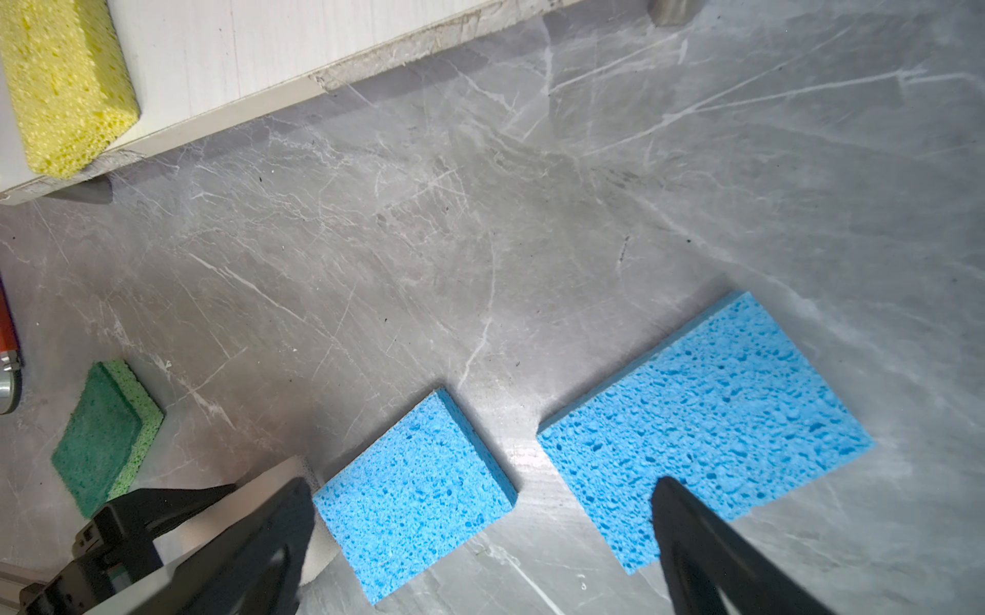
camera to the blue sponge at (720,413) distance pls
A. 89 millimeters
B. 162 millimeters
B
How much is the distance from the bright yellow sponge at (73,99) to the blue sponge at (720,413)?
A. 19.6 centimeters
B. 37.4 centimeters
B
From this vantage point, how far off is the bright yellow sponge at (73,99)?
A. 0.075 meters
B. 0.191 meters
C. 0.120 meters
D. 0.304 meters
B
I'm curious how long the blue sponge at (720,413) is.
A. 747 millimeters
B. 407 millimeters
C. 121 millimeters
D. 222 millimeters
C
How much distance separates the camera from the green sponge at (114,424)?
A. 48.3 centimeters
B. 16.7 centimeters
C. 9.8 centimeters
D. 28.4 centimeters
D
